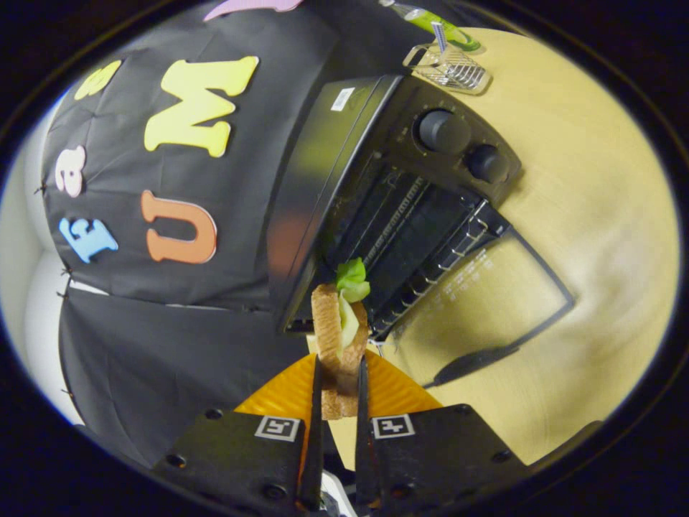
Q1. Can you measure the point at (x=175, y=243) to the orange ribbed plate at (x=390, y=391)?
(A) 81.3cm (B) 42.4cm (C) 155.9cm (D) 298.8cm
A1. (A)

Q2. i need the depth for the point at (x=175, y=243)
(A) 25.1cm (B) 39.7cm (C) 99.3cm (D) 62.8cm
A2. (D)

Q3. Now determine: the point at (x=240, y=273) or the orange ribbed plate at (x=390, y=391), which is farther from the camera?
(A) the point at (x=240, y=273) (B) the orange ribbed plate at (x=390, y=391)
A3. (A)

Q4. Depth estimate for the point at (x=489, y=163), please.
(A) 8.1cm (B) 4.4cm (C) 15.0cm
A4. (C)

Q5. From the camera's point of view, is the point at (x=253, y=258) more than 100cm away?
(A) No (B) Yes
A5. (A)

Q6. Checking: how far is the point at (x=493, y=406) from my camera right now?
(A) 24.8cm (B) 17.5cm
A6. (B)

